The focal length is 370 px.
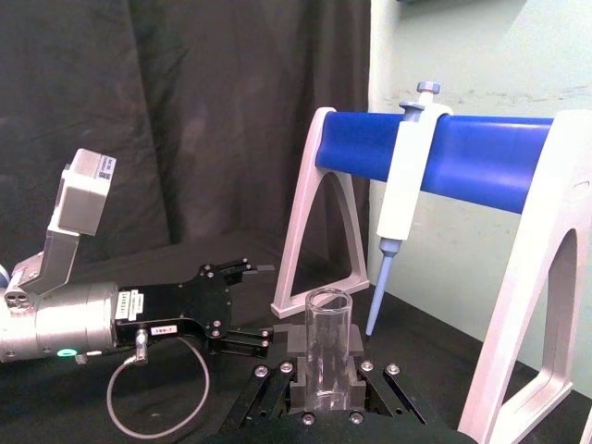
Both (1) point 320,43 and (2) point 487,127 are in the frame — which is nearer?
(2) point 487,127

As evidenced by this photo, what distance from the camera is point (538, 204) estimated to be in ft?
0.797

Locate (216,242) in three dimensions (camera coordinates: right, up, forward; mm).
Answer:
(-163, -42, 758)

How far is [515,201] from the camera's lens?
0.867 feet

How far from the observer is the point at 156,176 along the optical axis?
69.4cm

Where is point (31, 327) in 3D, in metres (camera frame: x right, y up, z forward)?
(-0.196, -0.078, 0.268)

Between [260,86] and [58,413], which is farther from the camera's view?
[260,86]

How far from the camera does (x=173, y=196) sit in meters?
0.728

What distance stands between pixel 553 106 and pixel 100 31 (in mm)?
736

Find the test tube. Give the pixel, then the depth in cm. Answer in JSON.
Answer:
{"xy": [327, 348], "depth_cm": 13.9}

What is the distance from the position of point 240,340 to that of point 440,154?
0.781 ft

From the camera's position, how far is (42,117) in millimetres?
567

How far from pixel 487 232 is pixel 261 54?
576mm

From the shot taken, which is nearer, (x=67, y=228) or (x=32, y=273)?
(x=67, y=228)

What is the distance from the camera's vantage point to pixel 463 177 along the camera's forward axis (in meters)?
0.298

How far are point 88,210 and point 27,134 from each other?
18.41 inches

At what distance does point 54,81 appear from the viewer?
1.839 ft

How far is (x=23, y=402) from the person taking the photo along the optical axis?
14.53 inches
